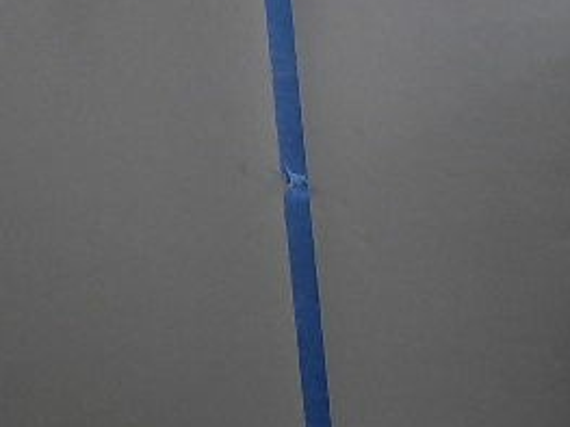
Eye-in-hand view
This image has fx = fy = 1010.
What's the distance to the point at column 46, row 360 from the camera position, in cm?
Depth: 38.6 cm.
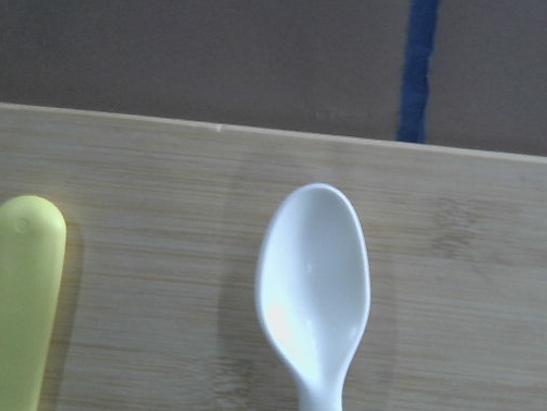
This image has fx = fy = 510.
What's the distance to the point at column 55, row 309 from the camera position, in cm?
Depth: 16.5 cm.
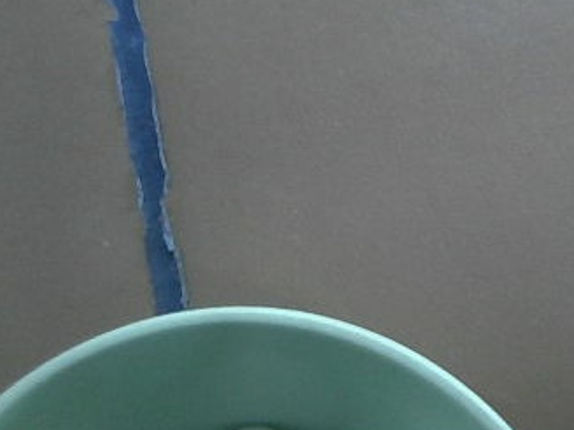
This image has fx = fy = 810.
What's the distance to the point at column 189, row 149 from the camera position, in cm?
Depth: 22.4 cm.
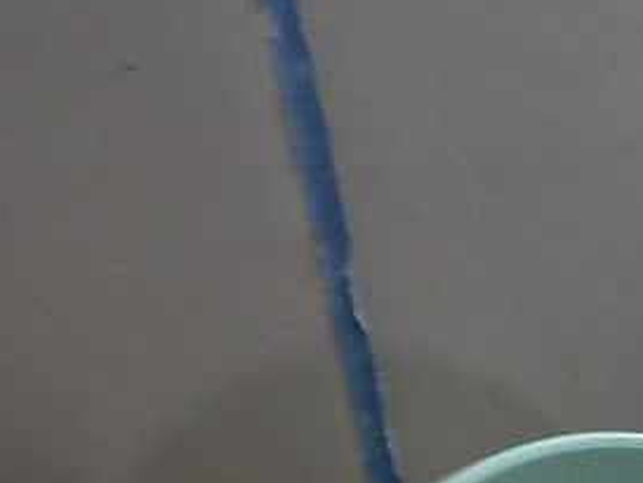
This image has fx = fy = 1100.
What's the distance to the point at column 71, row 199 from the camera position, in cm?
Depth: 24.1 cm.
